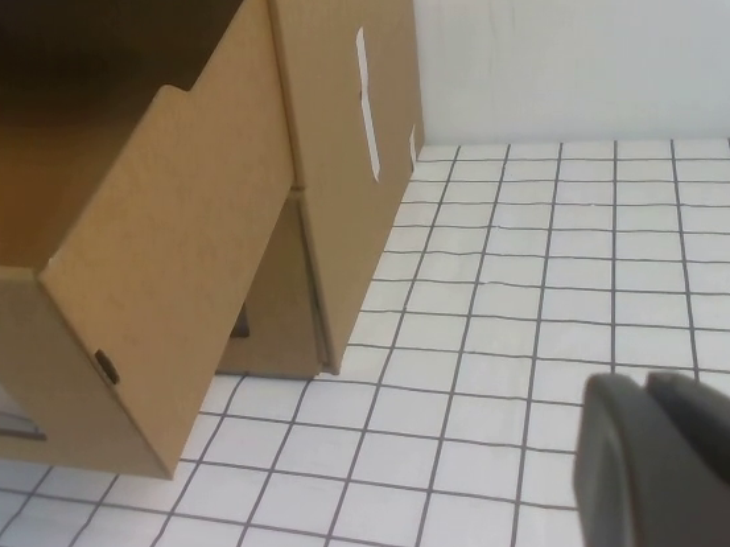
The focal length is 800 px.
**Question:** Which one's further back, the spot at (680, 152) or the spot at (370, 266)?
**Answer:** the spot at (680, 152)

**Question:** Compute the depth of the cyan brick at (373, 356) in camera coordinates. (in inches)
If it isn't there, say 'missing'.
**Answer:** missing

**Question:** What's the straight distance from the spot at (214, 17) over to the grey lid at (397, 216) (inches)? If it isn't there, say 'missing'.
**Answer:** missing

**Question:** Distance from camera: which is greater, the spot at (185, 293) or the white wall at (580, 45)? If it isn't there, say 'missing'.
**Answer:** the white wall at (580, 45)

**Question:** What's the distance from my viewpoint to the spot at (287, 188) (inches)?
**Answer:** about 17.6 inches

